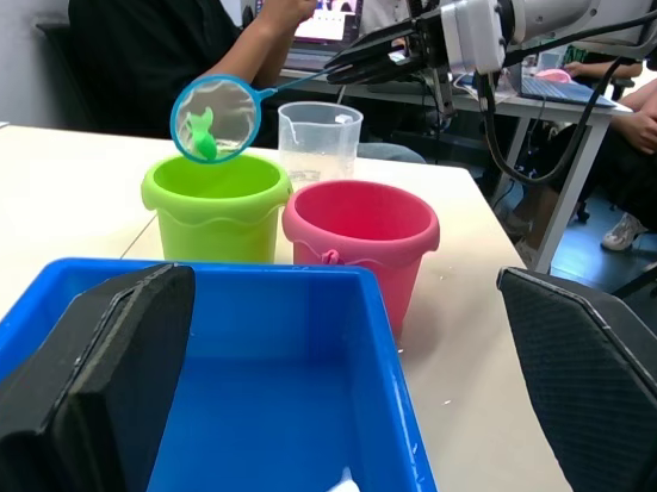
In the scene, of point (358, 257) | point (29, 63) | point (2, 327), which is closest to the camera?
point (2, 327)

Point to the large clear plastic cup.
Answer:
(318,138)

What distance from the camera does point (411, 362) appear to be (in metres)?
0.335

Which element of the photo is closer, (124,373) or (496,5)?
(124,373)

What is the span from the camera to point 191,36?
0.942 m

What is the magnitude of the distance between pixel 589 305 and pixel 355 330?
210mm

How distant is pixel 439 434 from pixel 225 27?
104.3 centimetres

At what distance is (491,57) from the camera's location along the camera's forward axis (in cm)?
30.6

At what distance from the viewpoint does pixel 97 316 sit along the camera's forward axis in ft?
0.223

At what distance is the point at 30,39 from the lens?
83.7cm

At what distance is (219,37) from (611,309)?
3.646ft

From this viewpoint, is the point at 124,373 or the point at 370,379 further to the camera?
the point at 370,379

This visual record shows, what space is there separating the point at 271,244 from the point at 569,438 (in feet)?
1.032

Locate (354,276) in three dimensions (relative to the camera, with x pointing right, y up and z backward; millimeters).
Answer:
(15, -19, -284)

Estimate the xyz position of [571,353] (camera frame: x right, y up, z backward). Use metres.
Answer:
(0.039, -0.017, -0.074)

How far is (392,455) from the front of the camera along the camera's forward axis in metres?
0.189

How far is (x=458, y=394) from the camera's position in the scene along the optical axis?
0.310 m

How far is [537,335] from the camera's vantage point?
85 millimetres
